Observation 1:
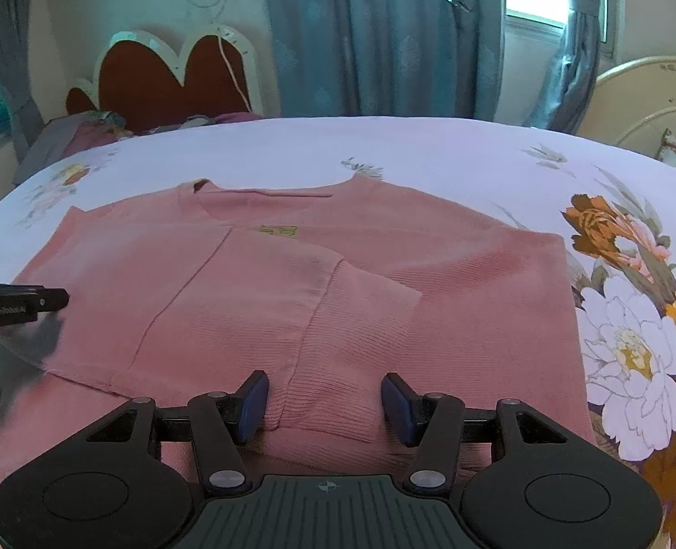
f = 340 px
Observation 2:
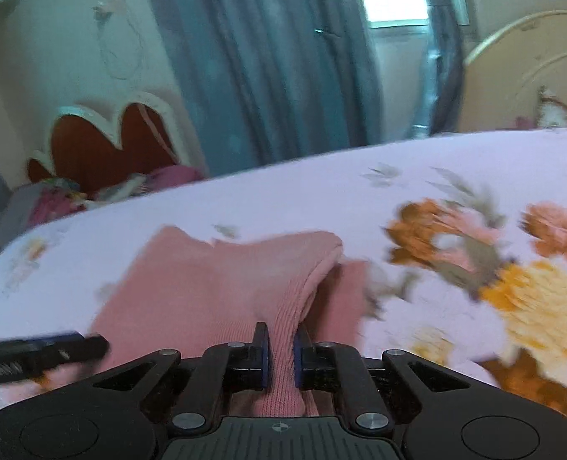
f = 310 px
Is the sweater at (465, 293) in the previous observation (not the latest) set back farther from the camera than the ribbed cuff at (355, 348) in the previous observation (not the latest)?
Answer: yep
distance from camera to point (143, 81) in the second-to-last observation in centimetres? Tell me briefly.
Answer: Roughly 132.0 cm from the viewpoint.
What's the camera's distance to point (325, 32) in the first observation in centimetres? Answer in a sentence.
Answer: It's 102.5 cm away.
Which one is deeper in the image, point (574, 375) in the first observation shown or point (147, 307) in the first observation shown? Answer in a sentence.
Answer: That would be point (147, 307) in the first observation shown.
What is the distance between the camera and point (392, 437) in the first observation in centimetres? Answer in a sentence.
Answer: It's 13.9 cm away.
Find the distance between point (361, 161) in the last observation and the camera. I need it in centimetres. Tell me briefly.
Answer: Close to 47.5 cm.
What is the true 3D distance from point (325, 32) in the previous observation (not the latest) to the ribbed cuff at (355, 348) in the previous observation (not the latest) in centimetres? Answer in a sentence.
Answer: My estimate is 126.5 cm.
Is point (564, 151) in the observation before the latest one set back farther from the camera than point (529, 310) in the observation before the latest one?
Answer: yep
